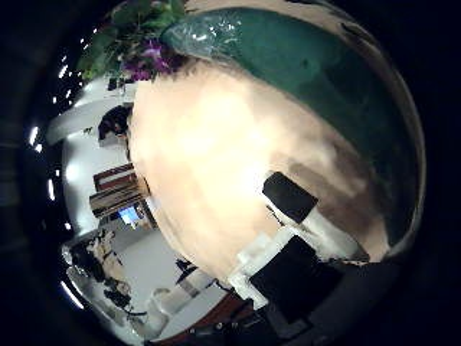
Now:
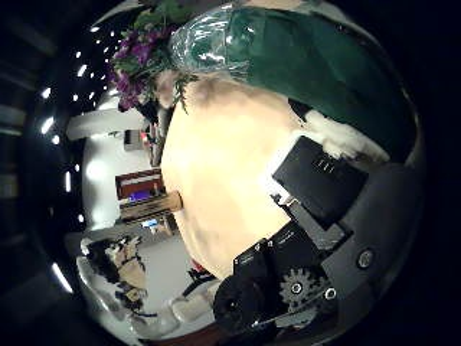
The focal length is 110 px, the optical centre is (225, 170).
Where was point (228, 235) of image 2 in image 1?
[185, 219]
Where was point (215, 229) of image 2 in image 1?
[175, 214]
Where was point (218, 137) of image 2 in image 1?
[160, 107]
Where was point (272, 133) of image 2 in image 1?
[201, 82]
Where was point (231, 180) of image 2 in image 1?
[173, 152]
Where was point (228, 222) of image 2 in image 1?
[181, 203]
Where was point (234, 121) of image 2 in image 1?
[171, 85]
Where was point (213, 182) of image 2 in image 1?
[162, 159]
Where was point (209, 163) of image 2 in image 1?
[157, 138]
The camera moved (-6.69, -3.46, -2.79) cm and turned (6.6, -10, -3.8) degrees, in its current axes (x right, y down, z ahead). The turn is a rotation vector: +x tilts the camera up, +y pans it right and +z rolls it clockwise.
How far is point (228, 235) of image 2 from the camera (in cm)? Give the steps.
Match in image 1: (185, 219)
Lens distortion: too large to triangulate
Estimated depth ≈ 25.9 cm
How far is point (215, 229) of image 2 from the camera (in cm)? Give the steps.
Match in image 1: (175, 214)
Lens distortion: too large to triangulate
Estimated depth ≈ 30.3 cm
